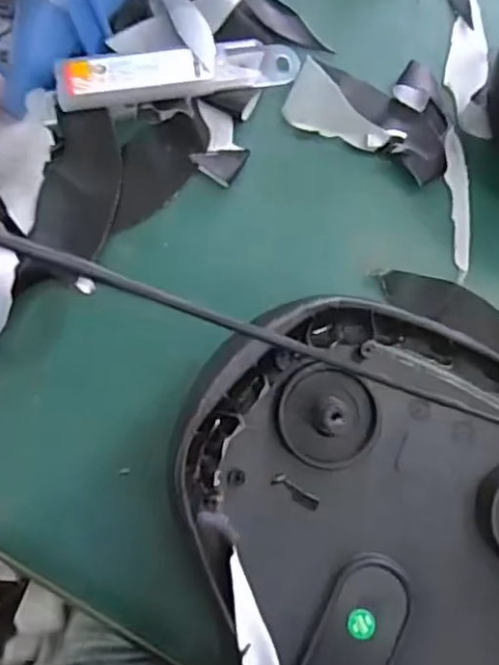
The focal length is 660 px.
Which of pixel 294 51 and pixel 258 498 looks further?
pixel 294 51

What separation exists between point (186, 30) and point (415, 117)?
0.421 feet

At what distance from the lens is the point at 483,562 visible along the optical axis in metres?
0.267

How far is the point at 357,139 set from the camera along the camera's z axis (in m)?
0.332

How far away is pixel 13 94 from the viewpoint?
31.1 cm

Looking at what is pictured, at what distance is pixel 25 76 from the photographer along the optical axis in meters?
0.313

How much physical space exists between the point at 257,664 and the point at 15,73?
274 mm

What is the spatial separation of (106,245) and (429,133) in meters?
0.175

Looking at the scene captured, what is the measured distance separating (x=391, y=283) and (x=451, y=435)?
0.271 ft

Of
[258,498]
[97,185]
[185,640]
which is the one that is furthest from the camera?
[97,185]

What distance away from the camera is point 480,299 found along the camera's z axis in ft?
1.064

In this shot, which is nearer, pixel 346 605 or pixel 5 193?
pixel 346 605

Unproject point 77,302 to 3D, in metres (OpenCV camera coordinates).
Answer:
(-0.086, -0.016, 0.332)

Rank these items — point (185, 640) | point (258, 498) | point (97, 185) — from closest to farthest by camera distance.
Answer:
point (258, 498), point (185, 640), point (97, 185)

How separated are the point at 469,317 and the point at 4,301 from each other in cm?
22.5

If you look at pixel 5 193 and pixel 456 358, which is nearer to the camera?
pixel 456 358

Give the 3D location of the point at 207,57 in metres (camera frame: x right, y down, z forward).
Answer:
(-0.022, -0.144, 0.329)

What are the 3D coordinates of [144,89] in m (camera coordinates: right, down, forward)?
(-0.054, -0.125, 0.324)

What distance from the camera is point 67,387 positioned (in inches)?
13.01

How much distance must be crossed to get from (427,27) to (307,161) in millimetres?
105

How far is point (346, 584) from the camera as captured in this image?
0.266m

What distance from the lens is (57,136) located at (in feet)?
1.092

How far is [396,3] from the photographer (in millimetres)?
351
